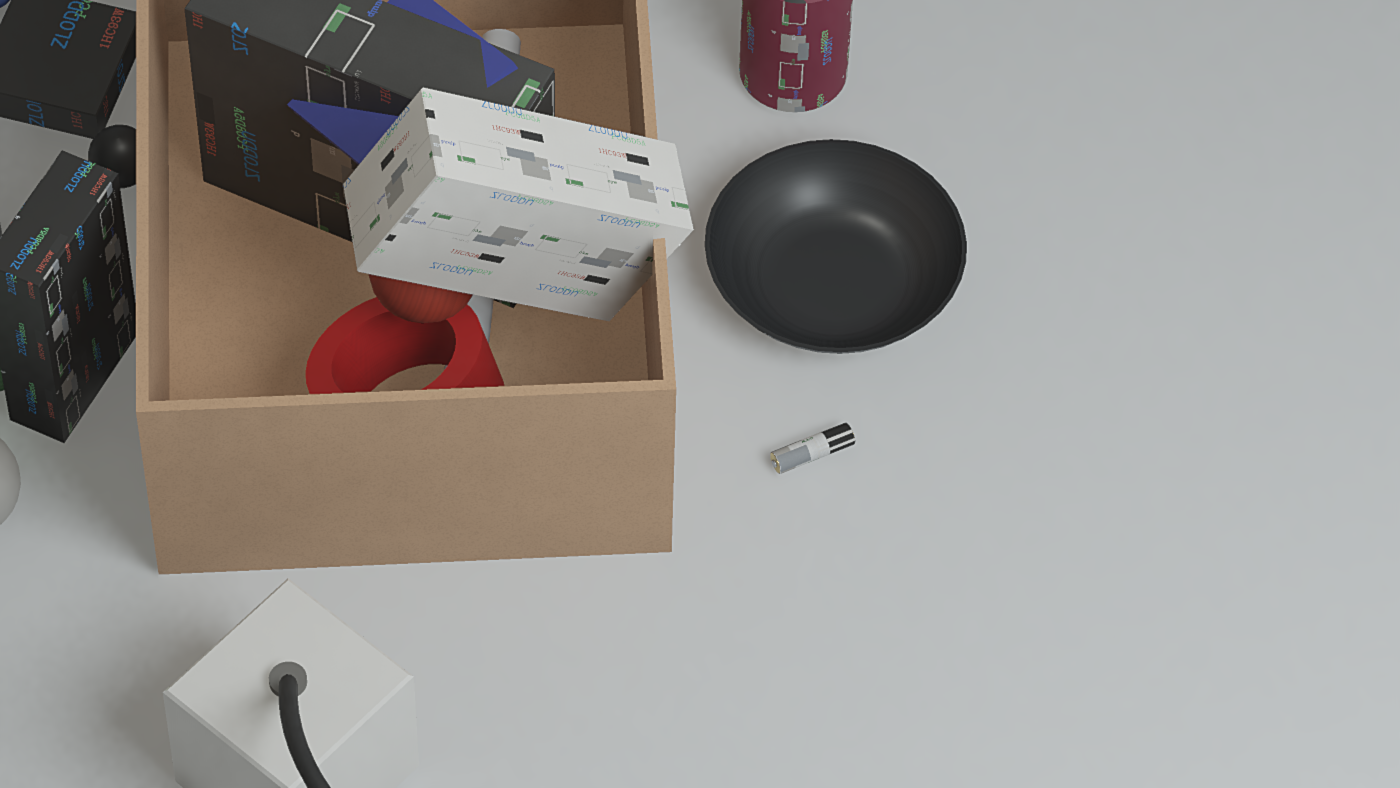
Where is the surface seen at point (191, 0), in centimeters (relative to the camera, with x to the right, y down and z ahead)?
(-29.9, -23.1, 280.2)

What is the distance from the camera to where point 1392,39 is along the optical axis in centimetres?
302.6

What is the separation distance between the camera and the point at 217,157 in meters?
2.911

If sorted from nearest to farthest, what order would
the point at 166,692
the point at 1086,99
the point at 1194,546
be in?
the point at 166,692 → the point at 1194,546 → the point at 1086,99

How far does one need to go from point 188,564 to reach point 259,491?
0.087 metres

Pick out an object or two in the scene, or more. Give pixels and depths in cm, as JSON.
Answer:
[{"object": "bowl", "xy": [835, 246], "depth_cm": 292.2}, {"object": "battery", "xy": [812, 448], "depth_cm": 282.7}]

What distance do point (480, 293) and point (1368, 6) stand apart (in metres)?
0.660

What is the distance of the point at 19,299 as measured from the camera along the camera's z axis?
2.722 m

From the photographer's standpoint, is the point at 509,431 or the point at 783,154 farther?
the point at 783,154

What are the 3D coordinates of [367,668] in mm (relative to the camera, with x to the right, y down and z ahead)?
(-183, 151, 2631)

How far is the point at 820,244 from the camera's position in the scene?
2.922 meters

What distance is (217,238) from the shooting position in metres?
2.917

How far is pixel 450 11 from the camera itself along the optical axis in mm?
2995

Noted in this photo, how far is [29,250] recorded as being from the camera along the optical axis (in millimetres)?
2715

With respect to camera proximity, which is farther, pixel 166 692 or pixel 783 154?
pixel 783 154

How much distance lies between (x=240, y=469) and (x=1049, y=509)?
0.483 m

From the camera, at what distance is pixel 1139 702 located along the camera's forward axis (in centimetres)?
274.9

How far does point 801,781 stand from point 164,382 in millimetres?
446
